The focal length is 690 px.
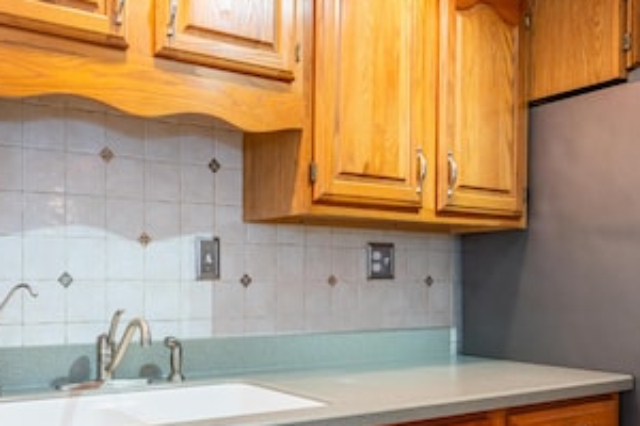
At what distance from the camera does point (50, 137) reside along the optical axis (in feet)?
5.70

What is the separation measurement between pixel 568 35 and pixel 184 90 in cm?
128

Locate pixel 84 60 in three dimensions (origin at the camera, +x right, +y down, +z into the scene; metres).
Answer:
(-0.51, -0.33, 1.51)

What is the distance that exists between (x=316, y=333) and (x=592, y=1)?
51.3 inches

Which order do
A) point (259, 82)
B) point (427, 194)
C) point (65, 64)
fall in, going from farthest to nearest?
point (427, 194)
point (259, 82)
point (65, 64)

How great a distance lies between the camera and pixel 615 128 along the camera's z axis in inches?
82.4

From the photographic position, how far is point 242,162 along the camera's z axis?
81.3 inches

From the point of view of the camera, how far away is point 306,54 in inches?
73.0

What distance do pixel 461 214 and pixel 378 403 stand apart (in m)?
0.82

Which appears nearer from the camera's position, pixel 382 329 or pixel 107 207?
pixel 107 207

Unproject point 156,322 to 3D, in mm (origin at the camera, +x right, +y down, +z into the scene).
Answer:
(-450, 303, 1856)

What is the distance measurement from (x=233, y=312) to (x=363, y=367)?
463 millimetres

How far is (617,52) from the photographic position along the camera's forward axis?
2142mm

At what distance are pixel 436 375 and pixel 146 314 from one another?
33.0 inches

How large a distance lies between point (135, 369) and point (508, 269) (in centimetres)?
129

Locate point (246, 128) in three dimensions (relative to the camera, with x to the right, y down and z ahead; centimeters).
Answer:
(-19, -20, 174)

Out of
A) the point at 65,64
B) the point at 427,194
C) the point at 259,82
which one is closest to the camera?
the point at 65,64

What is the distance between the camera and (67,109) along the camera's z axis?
5.79 ft

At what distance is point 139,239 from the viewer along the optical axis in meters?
1.86

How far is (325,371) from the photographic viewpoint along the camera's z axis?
205 centimetres

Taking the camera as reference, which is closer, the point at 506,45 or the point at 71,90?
the point at 71,90

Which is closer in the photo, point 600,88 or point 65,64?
point 65,64

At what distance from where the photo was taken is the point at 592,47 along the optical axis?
86.5 inches
